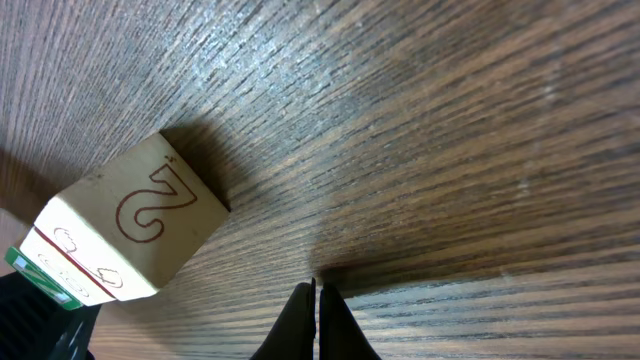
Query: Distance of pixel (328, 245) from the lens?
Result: 85 millimetres.
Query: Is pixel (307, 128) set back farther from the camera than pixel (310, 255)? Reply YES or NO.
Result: NO.
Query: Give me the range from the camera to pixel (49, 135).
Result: 113 millimetres.
